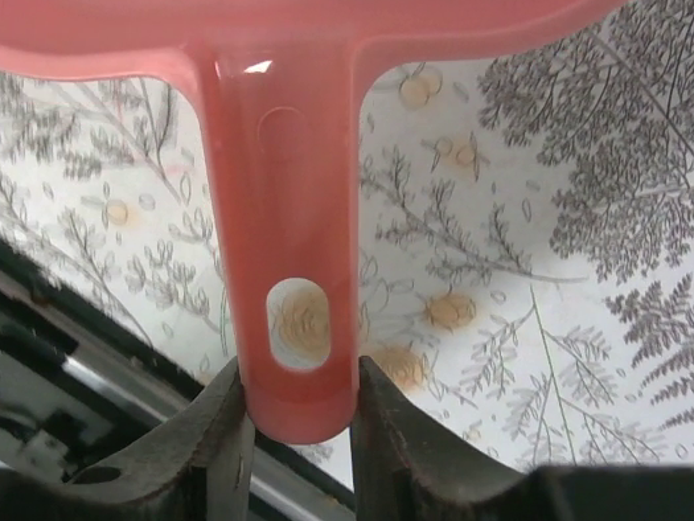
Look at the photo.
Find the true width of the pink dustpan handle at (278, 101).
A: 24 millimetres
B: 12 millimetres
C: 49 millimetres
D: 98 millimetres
A
